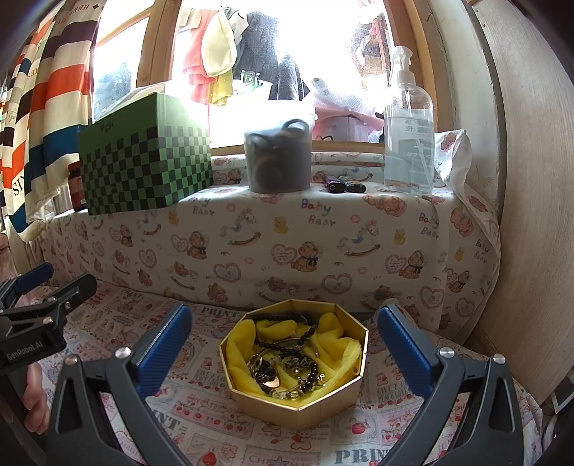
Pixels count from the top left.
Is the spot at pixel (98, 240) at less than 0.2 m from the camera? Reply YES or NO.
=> NO
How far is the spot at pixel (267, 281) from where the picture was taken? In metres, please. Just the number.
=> 0.261
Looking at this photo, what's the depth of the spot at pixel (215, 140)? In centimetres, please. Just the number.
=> 65.5
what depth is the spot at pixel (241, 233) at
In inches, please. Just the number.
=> 9.5
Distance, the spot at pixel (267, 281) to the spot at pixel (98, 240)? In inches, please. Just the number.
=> 12.0
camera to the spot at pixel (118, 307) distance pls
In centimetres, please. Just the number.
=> 25.5
